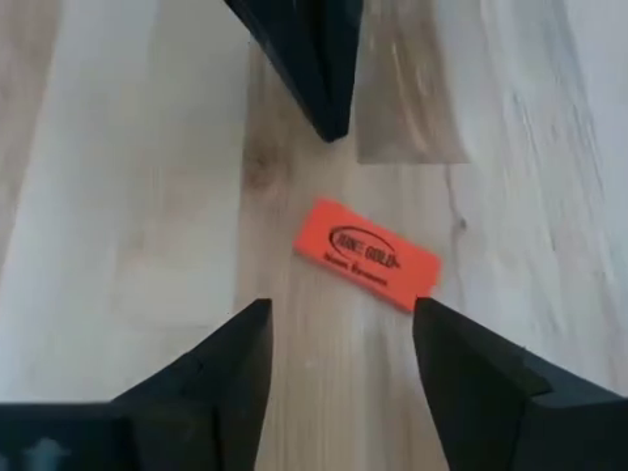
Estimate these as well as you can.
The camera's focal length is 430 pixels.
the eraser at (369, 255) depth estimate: 14.1 centimetres
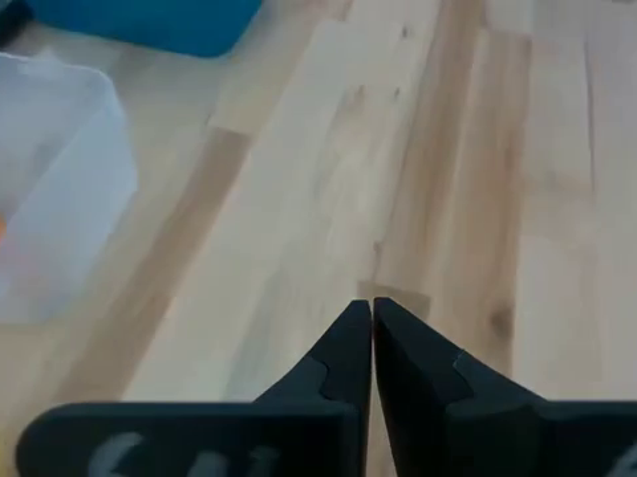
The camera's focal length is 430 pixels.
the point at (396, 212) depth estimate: 25.7 centimetres
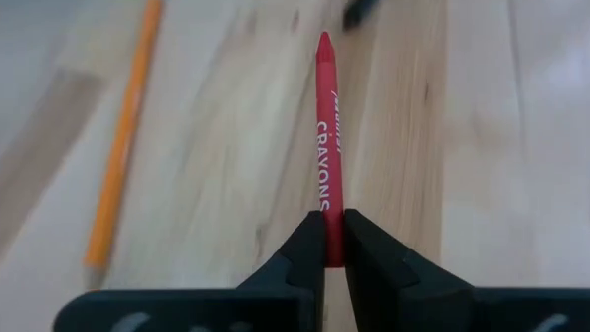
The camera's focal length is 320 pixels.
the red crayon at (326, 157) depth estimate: 10.8 centimetres
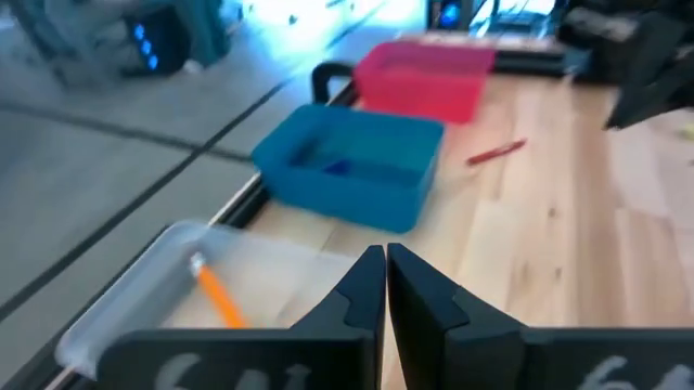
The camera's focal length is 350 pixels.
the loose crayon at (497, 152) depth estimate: 43.5 centimetres
